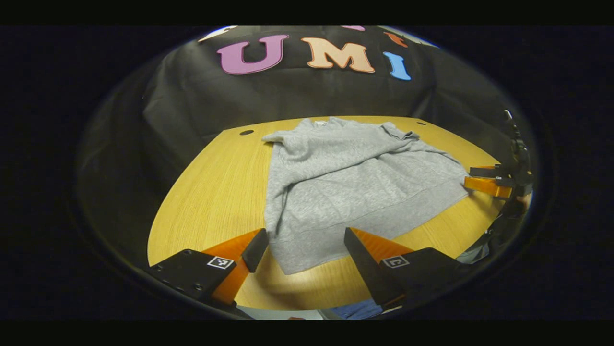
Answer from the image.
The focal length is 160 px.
[INFO] lens-to-spot at pixel [237, 180] distance: 10.4 inches
[INFO] z offset the spot at pixel [196, 126] from the spot at pixel [224, 160]: 9.6 inches
[INFO] farther one between the spot at pixel [373, 214] and the spot at pixel [343, 166]: the spot at pixel [343, 166]
[INFO] Euclidean the spot at pixel [413, 154]–the spot at pixel [253, 164]: 14.3 inches
[INFO] the spot at pixel [196, 126] / the spot at pixel [343, 166] distance: 29.7 inches
